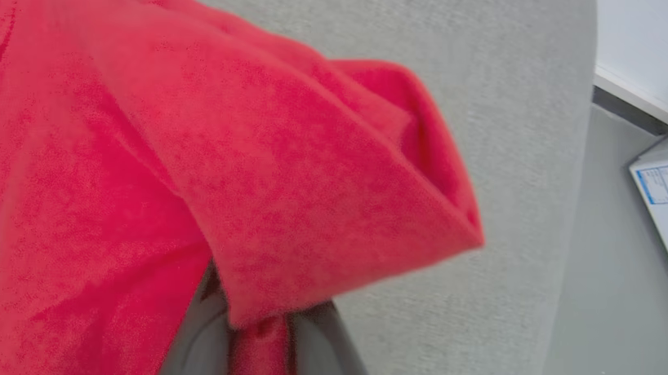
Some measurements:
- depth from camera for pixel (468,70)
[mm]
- 280 millimeters or so.
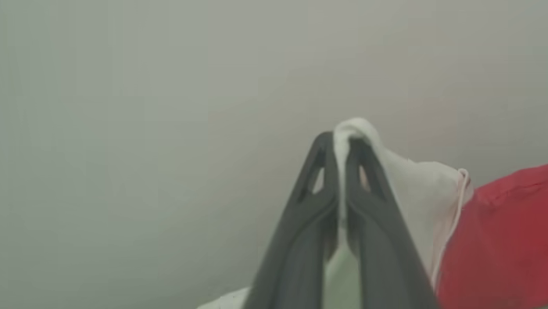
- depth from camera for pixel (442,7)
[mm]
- 403 millimeters or so.
